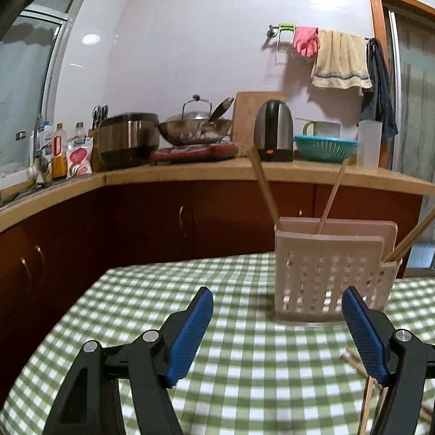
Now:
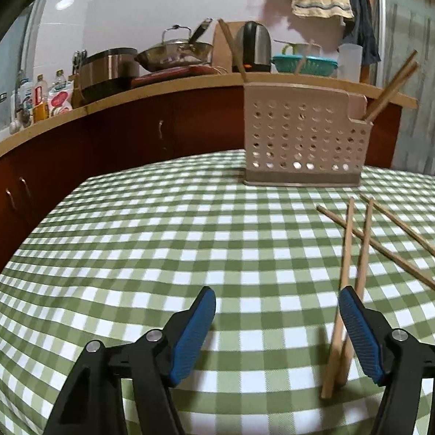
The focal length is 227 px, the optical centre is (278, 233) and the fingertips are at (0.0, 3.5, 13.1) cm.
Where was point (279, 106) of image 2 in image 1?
[311, 256]
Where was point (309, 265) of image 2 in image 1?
[329, 402]
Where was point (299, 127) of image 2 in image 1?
[330, 275]
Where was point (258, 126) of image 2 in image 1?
[290, 274]
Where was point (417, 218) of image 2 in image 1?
out of view
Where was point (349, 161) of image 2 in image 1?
[375, 298]
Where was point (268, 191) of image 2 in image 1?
[297, 333]
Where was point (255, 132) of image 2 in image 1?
[287, 279]
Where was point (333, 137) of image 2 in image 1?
[363, 282]
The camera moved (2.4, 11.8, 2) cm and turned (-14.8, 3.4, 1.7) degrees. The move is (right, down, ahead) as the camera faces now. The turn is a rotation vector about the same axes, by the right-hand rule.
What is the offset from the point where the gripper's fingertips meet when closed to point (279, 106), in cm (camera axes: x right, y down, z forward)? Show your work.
In image 1: (311, 256)
Lens distortion: too large to triangulate
Estimated depth ≈ 25.4 cm
Right of the camera ≈ 0.2 cm
Down from the camera ≈ -16.1 cm
From the fingertips = (right, down, depth) − fingertips = (0.2, -16.1, 25.4) − (0.0, 3.5, 13.1) = (0.2, -19.6, 12.3) cm
Between the fingers? no
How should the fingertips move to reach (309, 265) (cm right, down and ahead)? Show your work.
In image 1: (329, 402)
Lens distortion: too large to triangulate
Estimated depth ≈ 19.6 cm
Right of the camera = (x − centre x) × depth ÷ focal length = (309 − 278) × 19.6 ÷ 227 = 2.7 cm
Down from the camera = (y − centre y) × depth ÷ focal length = (265 − 233) × 19.6 ÷ 227 = 2.8 cm
From the fingertips = (right, down, depth) − fingertips = (2.7, 2.8, 19.6) − (0.0, 3.5, 13.1) = (2.7, -0.7, 6.5) cm
Between the fingers? no
